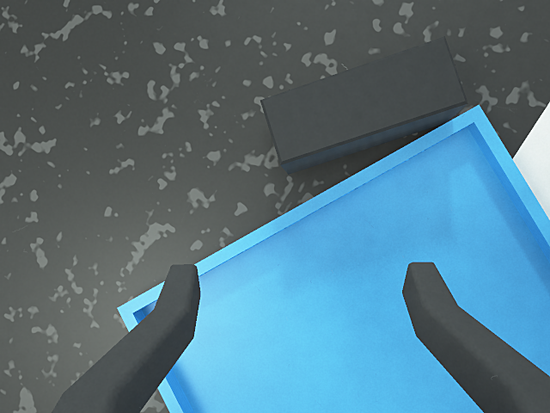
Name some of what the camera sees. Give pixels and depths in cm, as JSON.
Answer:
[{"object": "tray", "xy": [343, 280], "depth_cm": 23.0}]

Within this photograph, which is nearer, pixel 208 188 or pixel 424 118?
pixel 424 118

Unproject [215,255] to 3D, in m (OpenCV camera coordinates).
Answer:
(-0.029, 0.024, 0.227)

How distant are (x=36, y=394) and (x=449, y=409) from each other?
0.213 metres

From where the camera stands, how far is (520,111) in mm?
226

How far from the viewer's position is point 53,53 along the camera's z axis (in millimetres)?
256

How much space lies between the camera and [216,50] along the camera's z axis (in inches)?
9.65

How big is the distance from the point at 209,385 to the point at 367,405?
7.9 cm

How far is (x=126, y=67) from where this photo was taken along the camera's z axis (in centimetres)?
25.1

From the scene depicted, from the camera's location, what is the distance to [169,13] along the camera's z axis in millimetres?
249

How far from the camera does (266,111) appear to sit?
19.9 cm

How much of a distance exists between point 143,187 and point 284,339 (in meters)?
0.108

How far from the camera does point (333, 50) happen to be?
0.238 m

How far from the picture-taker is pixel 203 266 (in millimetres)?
227

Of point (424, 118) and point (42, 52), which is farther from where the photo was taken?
point (42, 52)

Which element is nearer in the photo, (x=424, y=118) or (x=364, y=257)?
(x=424, y=118)

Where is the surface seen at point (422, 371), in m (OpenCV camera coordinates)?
(0.071, 0.079, 0.224)

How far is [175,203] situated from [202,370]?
0.087 m
